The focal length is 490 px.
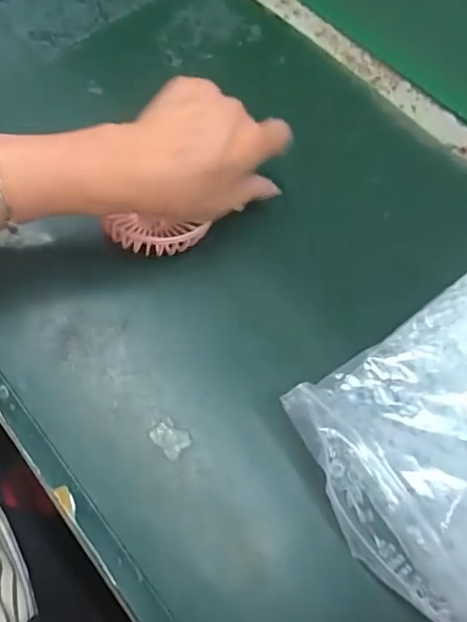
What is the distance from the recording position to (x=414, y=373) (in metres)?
0.351

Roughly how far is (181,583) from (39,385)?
14.6 centimetres

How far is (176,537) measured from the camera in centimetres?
29.8

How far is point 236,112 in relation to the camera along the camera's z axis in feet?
0.968

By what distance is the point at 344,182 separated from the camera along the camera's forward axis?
16.12 inches

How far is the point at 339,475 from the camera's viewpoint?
1.071 ft

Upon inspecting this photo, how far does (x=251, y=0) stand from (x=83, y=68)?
0.177m

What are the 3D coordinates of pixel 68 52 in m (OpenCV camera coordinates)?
(-0.153, -0.233, 0.412)

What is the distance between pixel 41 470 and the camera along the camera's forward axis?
28.9 centimetres

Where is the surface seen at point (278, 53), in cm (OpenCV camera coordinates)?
(2.9, -22.4, 44.2)

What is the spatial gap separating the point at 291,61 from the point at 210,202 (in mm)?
204

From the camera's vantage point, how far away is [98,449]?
0.995 ft

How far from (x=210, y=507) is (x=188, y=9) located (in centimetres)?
43.0

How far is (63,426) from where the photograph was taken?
0.302 meters

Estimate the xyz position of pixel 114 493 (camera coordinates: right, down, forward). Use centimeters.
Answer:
(-7.8, 11.3, 29.6)

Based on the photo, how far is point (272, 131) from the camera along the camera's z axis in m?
0.321

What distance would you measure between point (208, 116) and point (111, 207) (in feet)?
0.254
